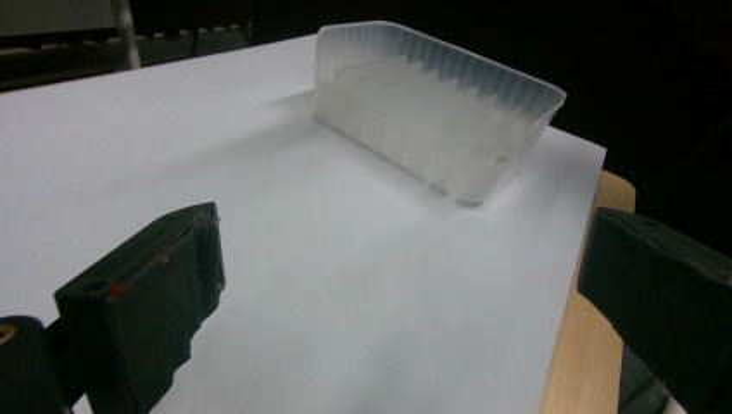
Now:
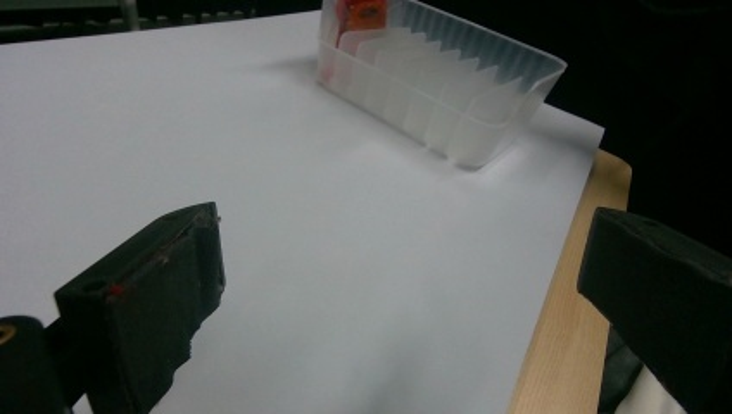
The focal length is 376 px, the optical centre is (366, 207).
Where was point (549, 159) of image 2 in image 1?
[552, 188]
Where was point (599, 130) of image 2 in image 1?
[601, 150]
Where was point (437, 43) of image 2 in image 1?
[434, 73]
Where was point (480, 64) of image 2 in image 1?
[478, 94]
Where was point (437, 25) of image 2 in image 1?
[434, 53]
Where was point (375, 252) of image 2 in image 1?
[377, 307]
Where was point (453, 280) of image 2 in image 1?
[458, 334]
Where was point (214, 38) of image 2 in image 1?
[210, 72]
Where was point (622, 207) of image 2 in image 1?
hidden
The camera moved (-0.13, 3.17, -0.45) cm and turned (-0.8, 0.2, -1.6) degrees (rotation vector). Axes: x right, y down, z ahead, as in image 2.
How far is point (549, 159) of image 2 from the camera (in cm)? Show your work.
Same point in image 1: (552, 188)
Lens distortion: small
Corrected for the turn = (552, 188) rotated by (0.8, -0.2, 1.6) degrees = (551, 188)
Parallax in y = 188 − 159 = 29 px
Pixels from centre = 188 − 207 = -19 px
Depth = (focal length × move down − pixels from centre × move ahead) / parallax = (376 × 3.17 − (-19) × (-0.45)) / 29 = (1191.92 − 8.55) / 29 = 1183.37 / 29 = 40.8 cm
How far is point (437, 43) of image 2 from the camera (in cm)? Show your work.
Same point in image 1: (434, 73)
Lens distortion: small
Corrected for the turn = (434, 73) rotated by (0.8, -0.2, 1.6) degrees = (437, 69)
Parallax in y = 69 − 43 = 26 px
Pixels from centre = 69 − 207 = -138 px
Depth = (focal length × move down − pixels from centre × move ahead) / parallax = (376 × 3.17 − (-138) × (-0.45)) / 26 = (1191.92 − 62.1) / 26 = 1129.82 / 26 = 43.5 cm
